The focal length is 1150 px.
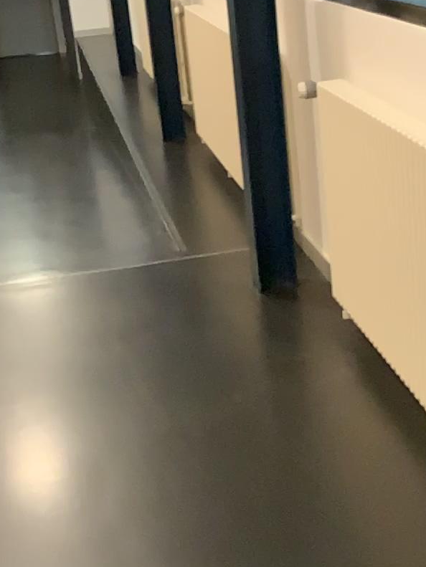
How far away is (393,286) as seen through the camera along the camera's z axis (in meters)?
3.23

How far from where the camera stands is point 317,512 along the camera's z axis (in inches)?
110

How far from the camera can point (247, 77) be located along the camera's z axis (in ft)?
14.4

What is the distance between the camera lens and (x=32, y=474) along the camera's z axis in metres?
3.16

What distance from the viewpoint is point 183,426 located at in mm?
3356

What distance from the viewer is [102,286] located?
184 inches

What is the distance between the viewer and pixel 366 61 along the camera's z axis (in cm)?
350

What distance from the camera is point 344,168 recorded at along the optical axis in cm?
365

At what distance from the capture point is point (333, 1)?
12.6 ft
